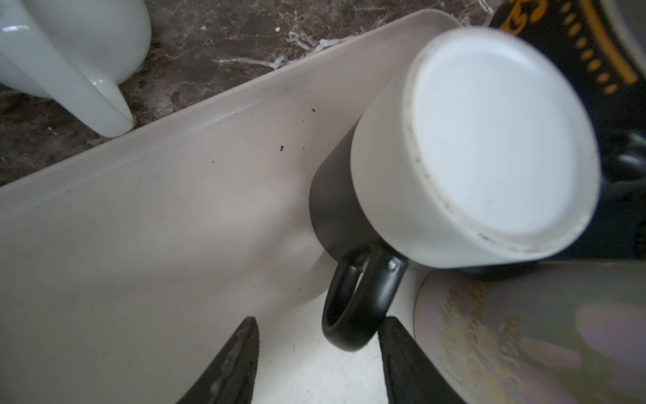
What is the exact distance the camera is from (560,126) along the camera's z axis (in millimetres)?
70

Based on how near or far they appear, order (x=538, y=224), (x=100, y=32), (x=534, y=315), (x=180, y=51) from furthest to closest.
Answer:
(x=180, y=51), (x=100, y=32), (x=534, y=315), (x=538, y=224)

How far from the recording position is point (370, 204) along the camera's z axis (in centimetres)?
8.0

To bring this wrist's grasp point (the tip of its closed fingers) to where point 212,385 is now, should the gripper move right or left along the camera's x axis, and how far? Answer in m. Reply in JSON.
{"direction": "left", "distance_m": 0.028}

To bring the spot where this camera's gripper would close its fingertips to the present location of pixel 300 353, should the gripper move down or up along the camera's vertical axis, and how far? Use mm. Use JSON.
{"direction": "down", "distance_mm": 35}

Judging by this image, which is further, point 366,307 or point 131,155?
point 131,155

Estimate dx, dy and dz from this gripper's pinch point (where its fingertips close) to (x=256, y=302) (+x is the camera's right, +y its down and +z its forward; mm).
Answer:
(-38, 6, 44)

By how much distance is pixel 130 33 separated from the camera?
0.132 m

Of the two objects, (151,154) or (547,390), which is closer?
(547,390)

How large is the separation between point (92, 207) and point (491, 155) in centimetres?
19.1

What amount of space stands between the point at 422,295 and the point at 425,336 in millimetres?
23

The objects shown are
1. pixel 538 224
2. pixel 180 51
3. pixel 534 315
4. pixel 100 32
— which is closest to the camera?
pixel 538 224

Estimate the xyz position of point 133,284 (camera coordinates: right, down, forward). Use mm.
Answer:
(-105, 43, 127)

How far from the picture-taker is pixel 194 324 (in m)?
0.129

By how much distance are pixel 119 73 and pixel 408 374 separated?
0.666 feet

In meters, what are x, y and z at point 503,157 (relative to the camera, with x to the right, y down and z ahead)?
(0.052, -0.012, 0.064)

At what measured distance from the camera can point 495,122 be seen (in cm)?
6.6

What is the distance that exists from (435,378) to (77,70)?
168 millimetres

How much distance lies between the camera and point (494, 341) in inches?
3.92

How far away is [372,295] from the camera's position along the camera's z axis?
9.0cm

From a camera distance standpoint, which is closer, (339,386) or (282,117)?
(339,386)

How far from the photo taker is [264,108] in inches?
6.35

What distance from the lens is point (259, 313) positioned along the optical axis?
137 mm

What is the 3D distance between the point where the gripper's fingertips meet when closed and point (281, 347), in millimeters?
56

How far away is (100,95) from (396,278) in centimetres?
15.3

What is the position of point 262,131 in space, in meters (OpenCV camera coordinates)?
(-0.041, -0.046, 0.158)

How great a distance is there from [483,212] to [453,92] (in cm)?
3.2
